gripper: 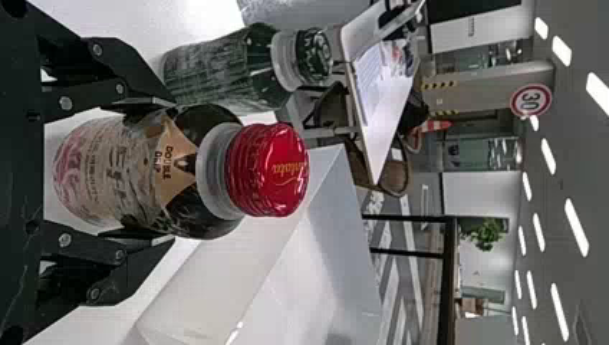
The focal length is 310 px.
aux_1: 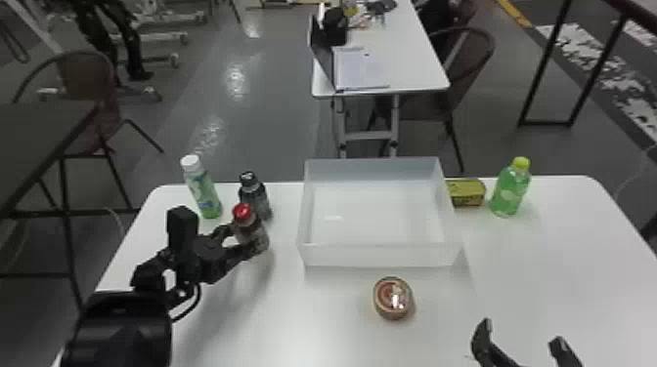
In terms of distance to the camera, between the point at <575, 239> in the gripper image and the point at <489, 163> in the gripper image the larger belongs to the point at <489, 163> in the gripper image.
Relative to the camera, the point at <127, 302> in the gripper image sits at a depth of 0.22 m.
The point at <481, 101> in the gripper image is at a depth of 7.51 m.
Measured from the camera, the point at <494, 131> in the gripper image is 10.65 m away.
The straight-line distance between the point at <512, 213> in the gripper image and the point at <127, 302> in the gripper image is 12.39 m.
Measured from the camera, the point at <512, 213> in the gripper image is 10.32 m away.
